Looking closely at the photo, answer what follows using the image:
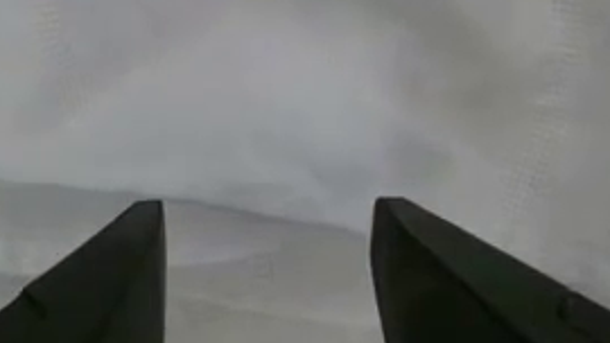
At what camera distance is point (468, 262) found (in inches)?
3.39

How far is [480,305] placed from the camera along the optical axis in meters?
0.077

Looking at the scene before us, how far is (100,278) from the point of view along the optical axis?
77 mm

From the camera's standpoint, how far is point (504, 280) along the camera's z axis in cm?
8.2

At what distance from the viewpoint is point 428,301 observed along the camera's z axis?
0.089 m

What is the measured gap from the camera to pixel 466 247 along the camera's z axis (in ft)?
0.300

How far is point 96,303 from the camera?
71mm

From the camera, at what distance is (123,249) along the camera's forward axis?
0.084 metres
